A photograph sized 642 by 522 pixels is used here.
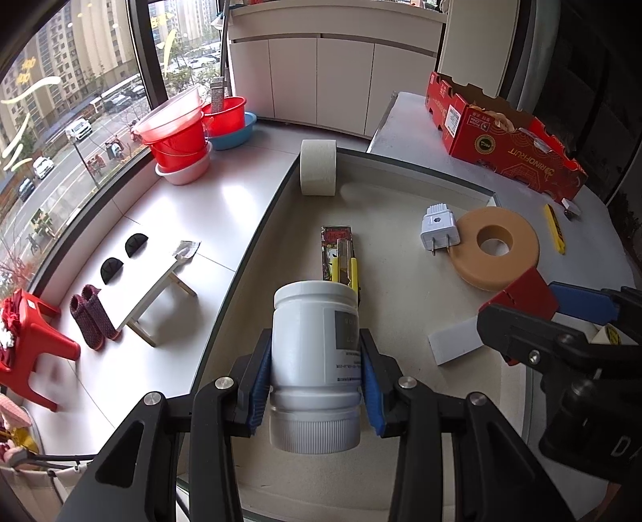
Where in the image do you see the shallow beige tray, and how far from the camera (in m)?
(401, 173), 0.216 m

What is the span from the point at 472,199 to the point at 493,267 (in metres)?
0.10

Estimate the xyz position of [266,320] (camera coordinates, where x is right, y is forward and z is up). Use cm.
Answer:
(-3.3, 16.1, -3.1)

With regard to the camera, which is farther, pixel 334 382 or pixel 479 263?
pixel 479 263

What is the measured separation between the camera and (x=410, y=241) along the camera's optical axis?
0.646ft

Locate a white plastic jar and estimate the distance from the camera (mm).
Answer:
(315, 353), 87 mm

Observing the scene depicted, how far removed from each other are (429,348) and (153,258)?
0.73 metres

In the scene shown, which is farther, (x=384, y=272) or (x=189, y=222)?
(x=189, y=222)

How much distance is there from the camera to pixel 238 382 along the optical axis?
80 mm

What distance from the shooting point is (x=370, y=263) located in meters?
0.18

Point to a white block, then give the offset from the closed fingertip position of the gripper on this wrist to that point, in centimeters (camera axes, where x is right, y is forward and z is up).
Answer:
[454, 341], offset (9.3, 1.2, -1.0)

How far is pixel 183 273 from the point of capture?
2.657 feet

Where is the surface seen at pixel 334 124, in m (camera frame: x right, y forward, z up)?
(0.110, 1.189, 0.830)

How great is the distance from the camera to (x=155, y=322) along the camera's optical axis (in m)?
0.71

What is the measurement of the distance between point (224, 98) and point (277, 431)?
1.62m

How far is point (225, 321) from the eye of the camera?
13.1 cm

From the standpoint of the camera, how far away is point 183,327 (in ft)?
2.31

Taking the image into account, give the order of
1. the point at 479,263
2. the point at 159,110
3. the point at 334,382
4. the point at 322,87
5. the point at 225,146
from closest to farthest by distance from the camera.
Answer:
the point at 334,382, the point at 479,263, the point at 159,110, the point at 322,87, the point at 225,146

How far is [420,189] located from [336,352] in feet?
0.66

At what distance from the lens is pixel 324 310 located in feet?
0.31
